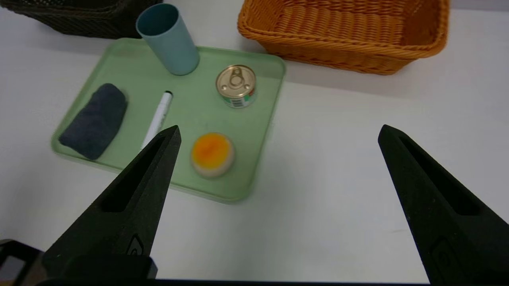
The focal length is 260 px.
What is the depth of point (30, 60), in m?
0.559
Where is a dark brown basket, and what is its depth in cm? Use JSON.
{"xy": [89, 18], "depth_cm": 45.2}
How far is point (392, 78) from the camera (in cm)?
41.9
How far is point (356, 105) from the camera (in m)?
0.409
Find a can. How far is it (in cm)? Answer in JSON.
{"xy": [236, 82], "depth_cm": 41.3}
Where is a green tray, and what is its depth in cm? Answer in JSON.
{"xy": [129, 68], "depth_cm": 50.8}
